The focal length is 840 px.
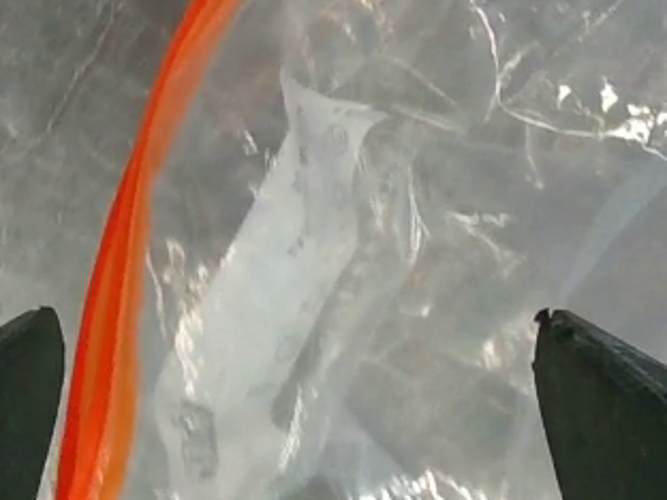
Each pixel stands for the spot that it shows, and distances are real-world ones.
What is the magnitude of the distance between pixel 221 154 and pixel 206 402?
3.36 inches

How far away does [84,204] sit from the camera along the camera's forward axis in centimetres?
25.4

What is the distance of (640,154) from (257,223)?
136 mm

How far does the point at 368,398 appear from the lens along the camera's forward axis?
11.72 inches

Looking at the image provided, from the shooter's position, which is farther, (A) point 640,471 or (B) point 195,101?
(B) point 195,101

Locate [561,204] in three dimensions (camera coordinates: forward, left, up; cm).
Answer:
(29.2, -7.9, 1.6)

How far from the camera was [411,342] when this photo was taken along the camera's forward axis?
295 mm

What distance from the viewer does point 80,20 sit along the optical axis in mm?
237

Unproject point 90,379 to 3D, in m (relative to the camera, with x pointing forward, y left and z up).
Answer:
(0.197, 0.058, -0.031)

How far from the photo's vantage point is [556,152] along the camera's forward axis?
0.29 metres

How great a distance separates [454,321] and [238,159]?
97 mm

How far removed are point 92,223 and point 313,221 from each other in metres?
0.07

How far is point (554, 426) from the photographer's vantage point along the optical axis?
14.3 cm

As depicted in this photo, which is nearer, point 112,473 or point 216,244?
point 112,473

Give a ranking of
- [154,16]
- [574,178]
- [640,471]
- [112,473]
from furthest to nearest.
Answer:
[574,178]
[154,16]
[112,473]
[640,471]

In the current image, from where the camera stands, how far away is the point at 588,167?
0.29 m

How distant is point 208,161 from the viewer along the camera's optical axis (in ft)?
0.85

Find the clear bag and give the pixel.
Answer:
(606, 139)
